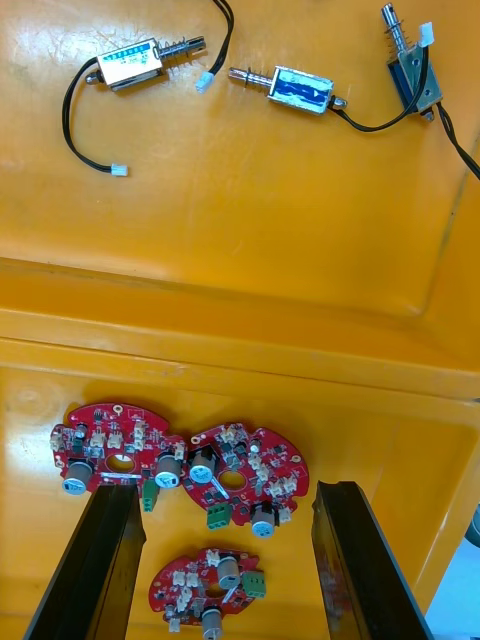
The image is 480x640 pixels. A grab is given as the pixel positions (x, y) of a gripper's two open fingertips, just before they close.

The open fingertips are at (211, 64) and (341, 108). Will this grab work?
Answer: No

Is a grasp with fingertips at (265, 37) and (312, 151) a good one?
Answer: Yes

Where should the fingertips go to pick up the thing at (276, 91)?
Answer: [[266, 125], [288, 48]]

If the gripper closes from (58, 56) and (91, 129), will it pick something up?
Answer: No

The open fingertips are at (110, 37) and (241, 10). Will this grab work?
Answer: No

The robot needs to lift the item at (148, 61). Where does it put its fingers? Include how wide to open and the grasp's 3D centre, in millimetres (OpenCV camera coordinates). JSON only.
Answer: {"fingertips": [[142, 22], [169, 99]], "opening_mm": 37, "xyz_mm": [-38, -126, 198]}

